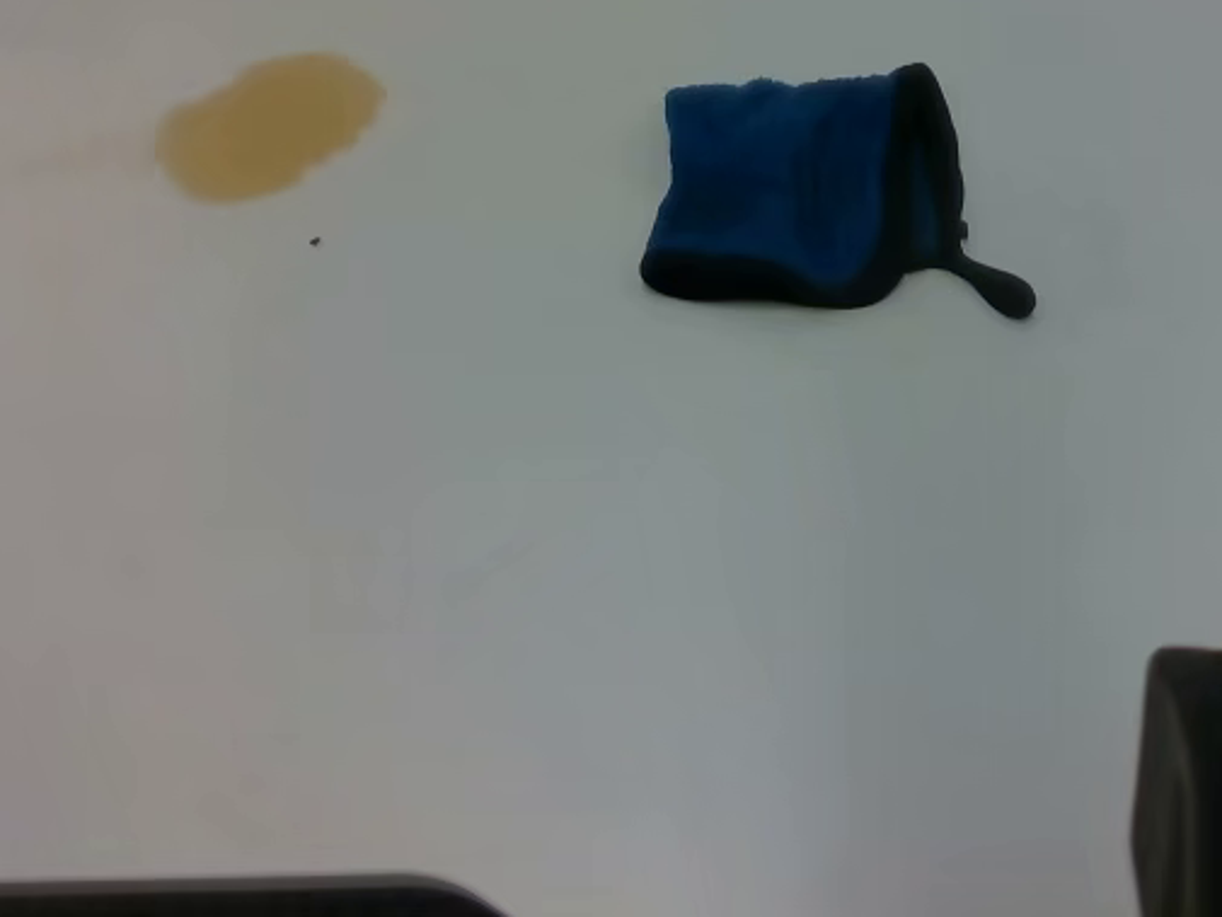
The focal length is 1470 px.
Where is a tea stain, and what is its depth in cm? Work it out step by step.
Position in the image: (269, 124)
Opposite edges: (173, 180), (367, 71)
Apparent size = sqrt((367 - 173)**2 + (180 - 71)**2) = 223 px
Real size ~ 9.2 cm
Distance from the camera = focal length * real size / apparent size = 1470 * 9.2 / 223 = 60.6 cm
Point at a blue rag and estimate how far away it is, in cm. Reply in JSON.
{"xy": [802, 189], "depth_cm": 57.6}
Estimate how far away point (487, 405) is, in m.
0.543
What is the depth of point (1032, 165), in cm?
59.9
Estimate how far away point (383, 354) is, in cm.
55.6
